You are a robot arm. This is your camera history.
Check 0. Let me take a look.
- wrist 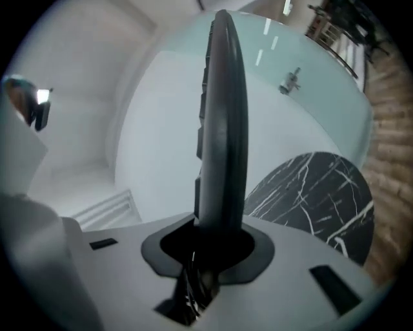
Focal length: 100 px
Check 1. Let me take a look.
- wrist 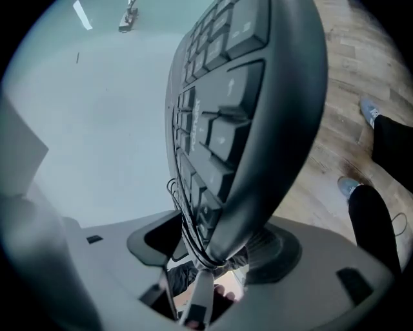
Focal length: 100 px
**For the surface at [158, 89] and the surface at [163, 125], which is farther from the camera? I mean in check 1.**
The surface at [163, 125]

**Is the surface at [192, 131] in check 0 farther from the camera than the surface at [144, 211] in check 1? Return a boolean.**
False

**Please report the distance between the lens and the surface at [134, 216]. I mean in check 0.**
Around 55.7 inches

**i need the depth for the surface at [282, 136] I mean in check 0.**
Around 23.0 inches

